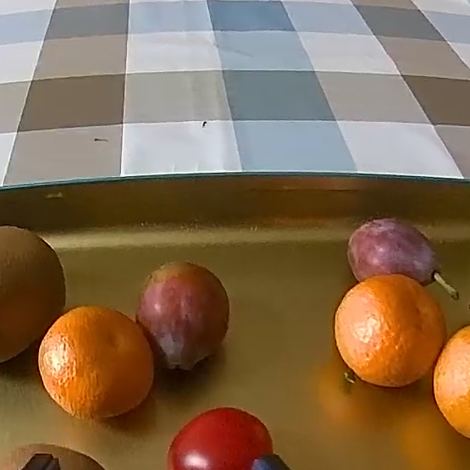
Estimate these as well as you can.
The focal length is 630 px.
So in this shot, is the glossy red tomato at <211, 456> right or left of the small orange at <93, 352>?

Right

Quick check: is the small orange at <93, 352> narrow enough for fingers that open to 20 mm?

No

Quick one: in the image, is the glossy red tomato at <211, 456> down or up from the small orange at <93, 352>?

Down

